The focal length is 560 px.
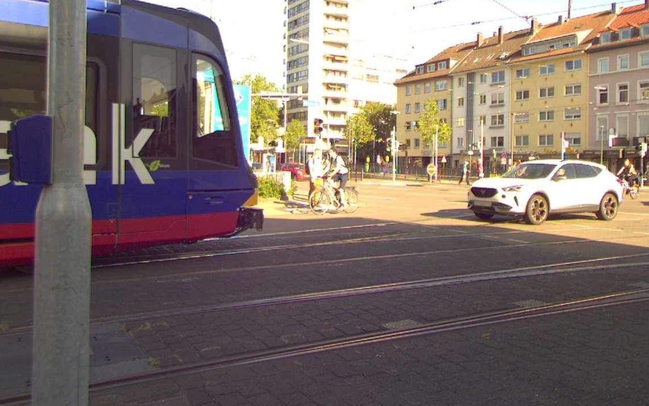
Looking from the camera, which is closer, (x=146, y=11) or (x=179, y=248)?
(x=146, y=11)

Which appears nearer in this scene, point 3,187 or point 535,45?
point 3,187

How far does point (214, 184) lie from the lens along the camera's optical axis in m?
7.57

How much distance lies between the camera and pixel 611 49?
200ft

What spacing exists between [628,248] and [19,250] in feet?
29.3

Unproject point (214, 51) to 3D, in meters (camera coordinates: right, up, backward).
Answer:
(-1.51, 1.98, -7.46)

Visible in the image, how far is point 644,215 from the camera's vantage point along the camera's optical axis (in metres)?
14.9

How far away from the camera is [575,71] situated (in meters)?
64.5

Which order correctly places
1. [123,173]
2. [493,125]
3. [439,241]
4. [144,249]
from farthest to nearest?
[493,125] > [439,241] > [144,249] > [123,173]

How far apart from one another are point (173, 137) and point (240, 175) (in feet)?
3.88

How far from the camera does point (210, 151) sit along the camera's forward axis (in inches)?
297

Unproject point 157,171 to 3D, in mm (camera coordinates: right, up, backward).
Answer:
(-2110, 391, -6983)

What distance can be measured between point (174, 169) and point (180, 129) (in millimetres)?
505

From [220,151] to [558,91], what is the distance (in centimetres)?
6667

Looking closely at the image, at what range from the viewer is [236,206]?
26.0 feet

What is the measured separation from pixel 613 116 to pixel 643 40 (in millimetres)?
7999

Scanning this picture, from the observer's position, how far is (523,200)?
1339 centimetres

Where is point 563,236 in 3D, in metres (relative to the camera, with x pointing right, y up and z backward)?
(4.41, -0.57, -10.62)

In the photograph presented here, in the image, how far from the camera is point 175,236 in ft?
24.2

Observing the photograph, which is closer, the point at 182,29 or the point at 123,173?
the point at 123,173

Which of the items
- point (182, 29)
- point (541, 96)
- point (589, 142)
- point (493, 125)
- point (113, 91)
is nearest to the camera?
point (182, 29)

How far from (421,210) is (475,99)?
215 ft

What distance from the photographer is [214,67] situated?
7443mm
